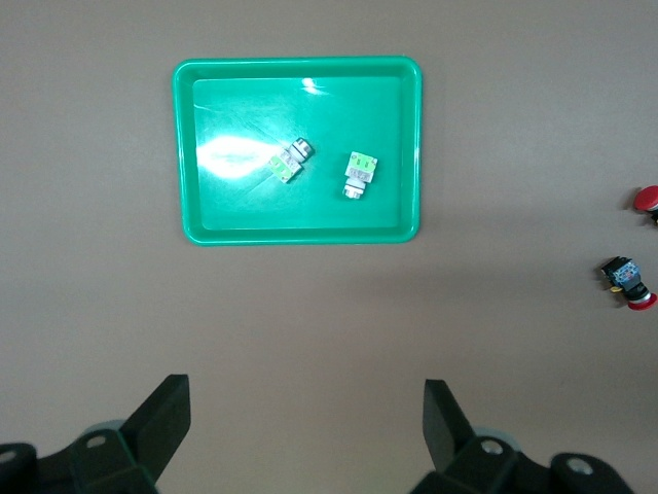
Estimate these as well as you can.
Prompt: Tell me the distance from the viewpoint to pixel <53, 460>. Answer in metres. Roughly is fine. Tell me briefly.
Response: 0.11m, roughly.

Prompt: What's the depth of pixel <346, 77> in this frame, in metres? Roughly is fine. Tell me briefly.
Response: 0.56m.

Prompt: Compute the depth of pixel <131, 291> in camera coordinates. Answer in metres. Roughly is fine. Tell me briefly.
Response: 0.61m from the camera.

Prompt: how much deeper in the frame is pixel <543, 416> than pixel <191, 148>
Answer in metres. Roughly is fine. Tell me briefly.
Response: 0.09m.

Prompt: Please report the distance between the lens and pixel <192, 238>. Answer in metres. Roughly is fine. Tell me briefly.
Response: 0.57m or so.

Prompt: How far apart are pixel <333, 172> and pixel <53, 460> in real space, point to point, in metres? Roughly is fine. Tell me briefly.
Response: That's roughly 0.51m.

